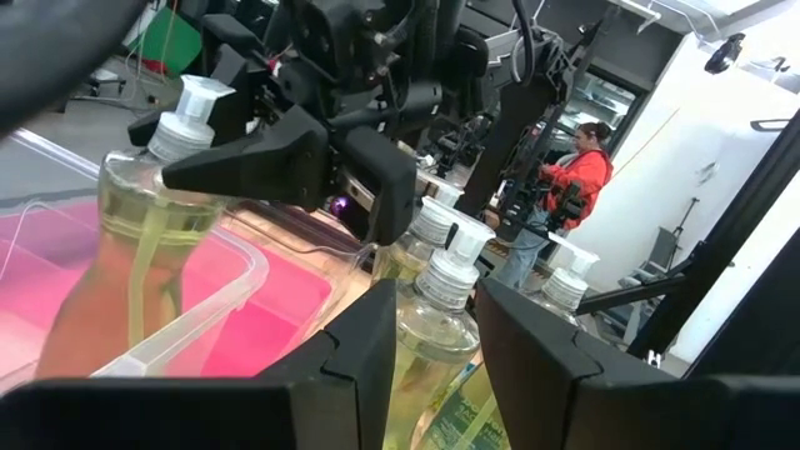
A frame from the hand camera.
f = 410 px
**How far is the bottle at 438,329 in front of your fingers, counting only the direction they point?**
7.1 centimetres

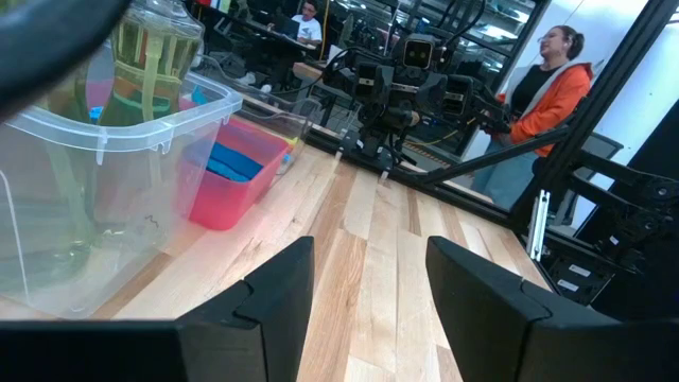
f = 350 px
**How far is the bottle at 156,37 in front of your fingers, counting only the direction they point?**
16.6 centimetres

